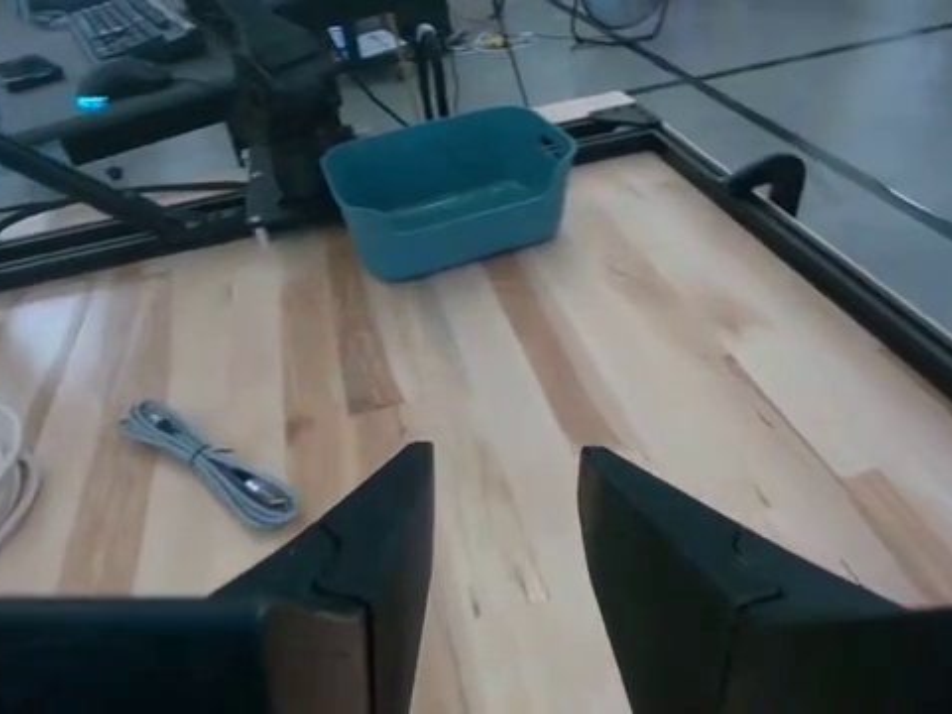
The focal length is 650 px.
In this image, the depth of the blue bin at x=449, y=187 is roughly 637 millimetres.
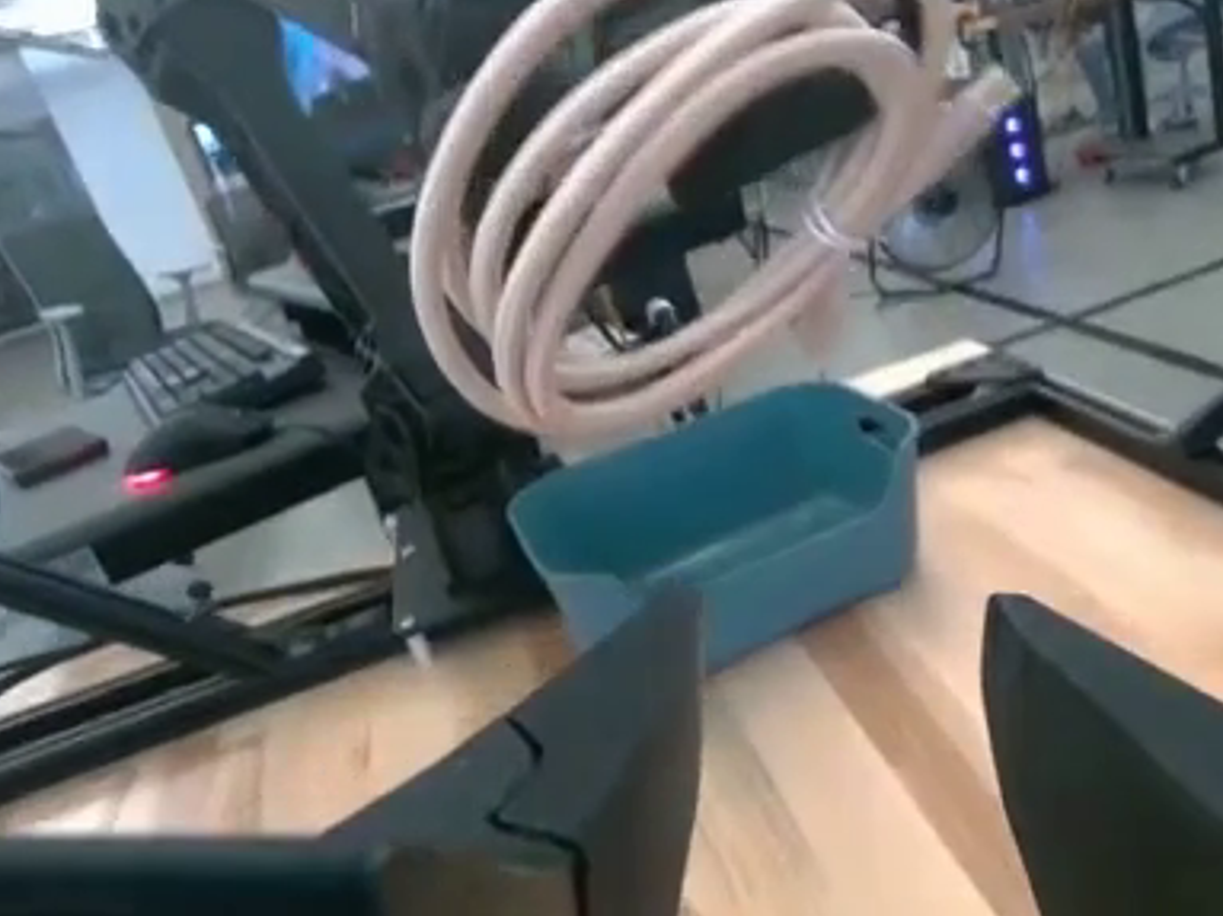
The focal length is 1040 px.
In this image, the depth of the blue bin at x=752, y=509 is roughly 627 millimetres.
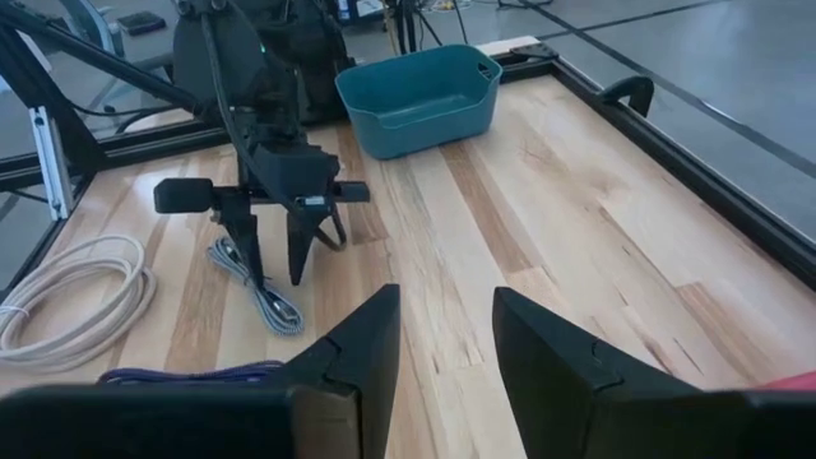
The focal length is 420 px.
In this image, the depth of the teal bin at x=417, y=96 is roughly 622 millimetres.
